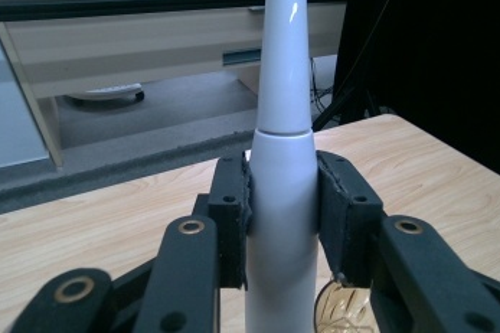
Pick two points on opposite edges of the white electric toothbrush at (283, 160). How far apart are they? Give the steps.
True span: about 2.0 cm
Endpoints: (250, 160), (316, 160)
Span in pixels = 316 - 250 = 66 px
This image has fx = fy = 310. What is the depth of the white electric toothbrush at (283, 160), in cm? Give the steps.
Distance from the camera = focal length * true span / span in pixels = 310 * 2.0 / 66 = 9.4 cm
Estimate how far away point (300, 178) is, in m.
0.094
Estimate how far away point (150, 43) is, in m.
1.222
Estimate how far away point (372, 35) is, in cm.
124.6
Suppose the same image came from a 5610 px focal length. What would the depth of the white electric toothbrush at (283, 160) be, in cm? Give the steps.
Distance from the camera = focal length * true span / span in pixels = 5610 * 2.0 / 66 = 170.0 cm
